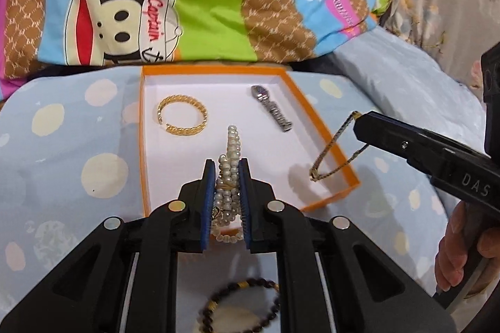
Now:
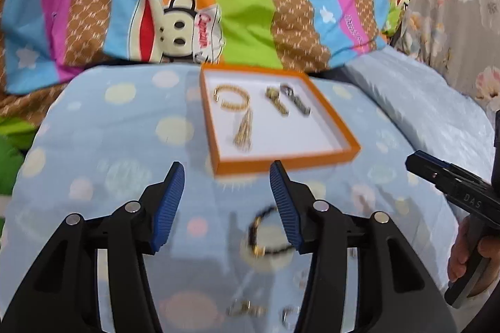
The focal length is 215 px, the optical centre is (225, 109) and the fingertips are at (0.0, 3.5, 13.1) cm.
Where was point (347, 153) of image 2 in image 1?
[343, 192]
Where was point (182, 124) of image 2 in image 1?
[113, 163]
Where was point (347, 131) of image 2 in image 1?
[338, 151]
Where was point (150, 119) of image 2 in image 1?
[76, 157]
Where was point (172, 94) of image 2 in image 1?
[106, 115]
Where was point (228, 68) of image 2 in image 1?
[179, 71]
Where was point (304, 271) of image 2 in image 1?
out of view
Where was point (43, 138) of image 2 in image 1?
out of view
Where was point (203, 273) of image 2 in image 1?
out of view
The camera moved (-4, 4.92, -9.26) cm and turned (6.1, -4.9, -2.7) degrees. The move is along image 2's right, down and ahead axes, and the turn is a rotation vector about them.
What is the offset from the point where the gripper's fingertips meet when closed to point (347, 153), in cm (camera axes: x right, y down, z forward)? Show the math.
Match in image 1: (343, 192)
Lens distortion: too large to triangulate
Depth ~ 25.2 cm
Right of the camera ~ 16.5 cm
Down from the camera ~ 5.9 cm
From the fingertips = (right, down, depth) - fingertips = (16.5, 5.9, 25.2) - (0.0, 3.5, 13.1) = (16.5, 2.4, 12.1) cm
Between the fingers? no
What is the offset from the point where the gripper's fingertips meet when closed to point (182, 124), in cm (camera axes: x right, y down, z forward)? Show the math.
Match in image 1: (113, 163)
Lens distortion: too large to triangulate
Depth ~ 28.1 cm
Right of the camera = (x - centre x) * depth / focal length = (182 - 225) * 28.1 / 215 = -5.6 cm
Down from the camera = (y - centre y) * depth / focal length = (124 - 109) * 28.1 / 215 = 2.0 cm
From the fingertips = (right, down, depth) - fingertips = (-5.6, 2.0, 28.1) - (0.0, 3.5, 13.1) = (-5.6, -1.5, 15.0) cm
Between the fingers? no
